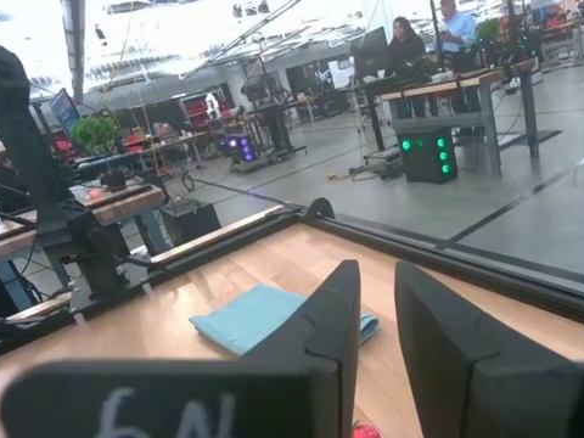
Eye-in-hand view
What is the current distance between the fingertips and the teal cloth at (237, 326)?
401 mm
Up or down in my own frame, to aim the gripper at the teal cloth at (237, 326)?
down
